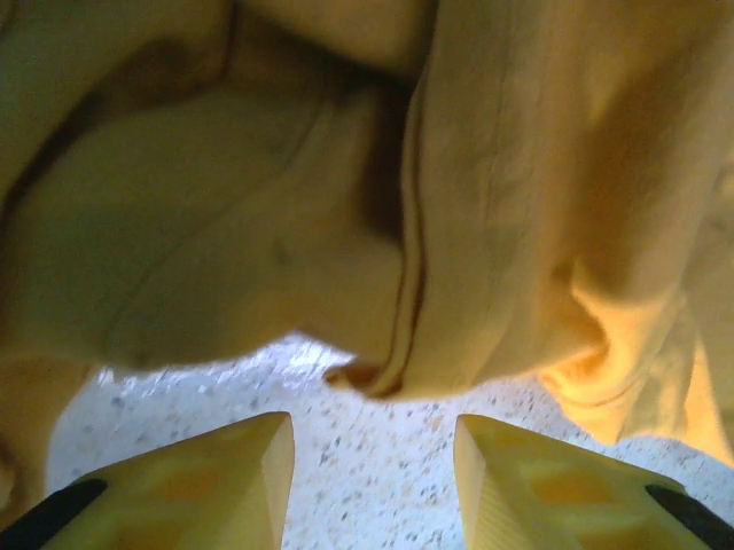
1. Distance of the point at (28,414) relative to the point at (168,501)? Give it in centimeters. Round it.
6
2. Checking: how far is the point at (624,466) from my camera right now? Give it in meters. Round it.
0.07
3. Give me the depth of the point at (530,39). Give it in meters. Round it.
0.07
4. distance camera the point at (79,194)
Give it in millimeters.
75
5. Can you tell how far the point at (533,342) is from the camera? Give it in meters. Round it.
0.09
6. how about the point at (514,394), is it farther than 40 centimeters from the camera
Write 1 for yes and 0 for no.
0
